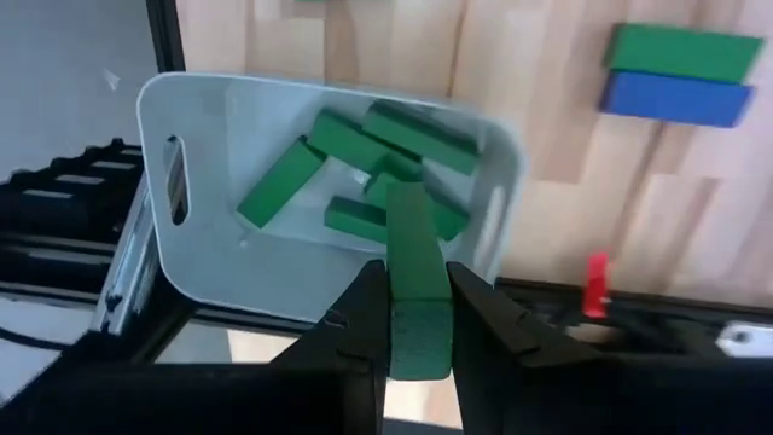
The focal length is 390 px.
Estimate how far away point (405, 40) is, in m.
0.241
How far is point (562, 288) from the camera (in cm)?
29.8
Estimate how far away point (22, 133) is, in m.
1.300
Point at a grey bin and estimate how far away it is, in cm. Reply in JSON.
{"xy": [213, 261], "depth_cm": 26.9}
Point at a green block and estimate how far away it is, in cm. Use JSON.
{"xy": [412, 261], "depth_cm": 10.0}
